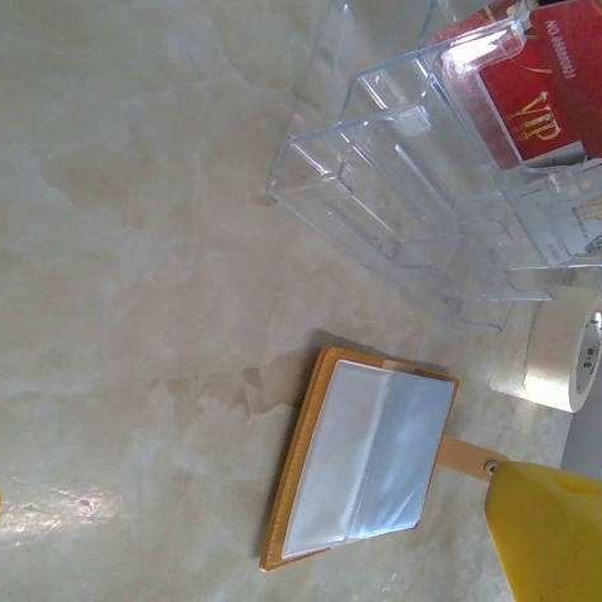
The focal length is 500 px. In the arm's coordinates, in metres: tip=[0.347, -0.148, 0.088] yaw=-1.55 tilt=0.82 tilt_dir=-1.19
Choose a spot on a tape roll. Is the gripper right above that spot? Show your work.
Tape roll: pixel (567, 335)
Where the gripper would land: (64, 386)
Gap right in the image ≈ 0.434 m
Gap up in the image ≈ -0.054 m, ignoring height (the point only appears above the landing spot because of the viewpoint)
Image right, in the arm's axes = (cos(yaw), sin(yaw)) = (cos(-1.55), sin(-1.55)) = (0.021, -1.000)
Image up, in the arm's axes = (-sin(yaw), cos(yaw)) = (1.000, 0.021)
Move = gap right × image right + gap up × image up = 0.434 × (0.021, -1.000) + (-0.054) × (1.000, 0.021) = (-0.045, -0.435) m
New position = tip + move = (0.347, -0.148) + (-0.045, -0.435) = (0.302, -0.583) m
Distance to move = √((-0.045)² + (-0.435)²) = 0.437 m
Lined up (within 0.02 m)? 0.437 ≥ 0.02, so no
